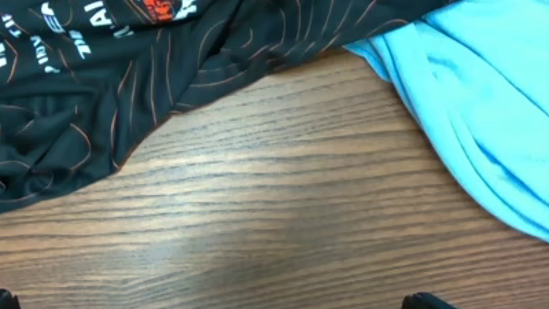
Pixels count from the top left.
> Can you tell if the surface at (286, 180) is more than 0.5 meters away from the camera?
No
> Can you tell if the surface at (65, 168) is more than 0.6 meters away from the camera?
No
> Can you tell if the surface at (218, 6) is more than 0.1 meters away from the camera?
Yes
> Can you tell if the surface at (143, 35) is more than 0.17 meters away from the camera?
Yes
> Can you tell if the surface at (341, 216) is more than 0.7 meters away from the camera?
No
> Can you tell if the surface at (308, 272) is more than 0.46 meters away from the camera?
No
